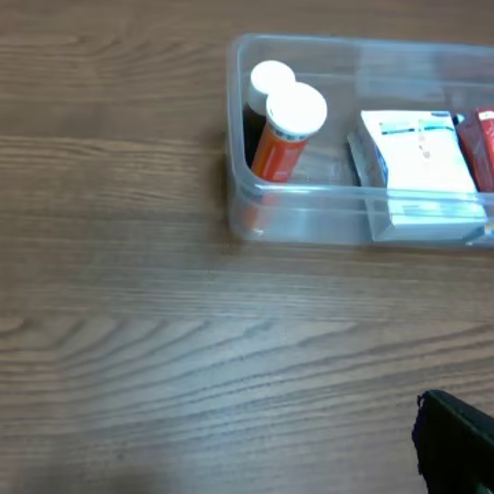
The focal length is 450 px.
Operator: Please report the distance between the fingertips and the container at (368, 74). [centimetres]
Robot: About 33.6 cm.
